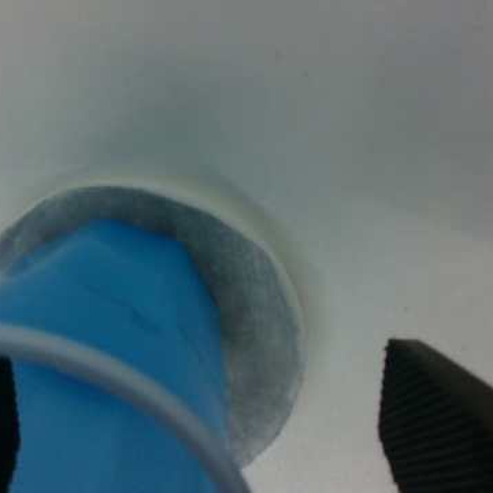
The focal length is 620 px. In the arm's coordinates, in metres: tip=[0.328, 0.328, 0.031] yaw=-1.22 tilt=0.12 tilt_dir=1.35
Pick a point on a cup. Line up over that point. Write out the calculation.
Cup: pixel (115, 308)
Going straight down, the gripper lands at: (213, 351)
Gap right in the picture ≈ -0.022 m
Gap up in the picture ≈ 0.012 m
Picture right, in the arm's axes = (cos(yaw), sin(yaw)) = (cos(-1.22), sin(-1.22)) = (0.344, -0.939)
Picture up, in the arm's axes = (-sin(yaw), cos(yaw)) = (0.939, 0.344)
Move = gap right · picture right + gap up · picture up = -0.022 · (0.344, -0.939) + 0.012 · (0.939, 0.344) = (0.004, 0.025) m
Target = tip + move = (0.328, 0.328) + (0.004, 0.025) = (0.332, 0.353) m
Length of the move = √(0.004² + 0.025²) = 0.025 m
Lined up to begin with (within 0.02 m)? 0.025 ≥ 0.02, so no
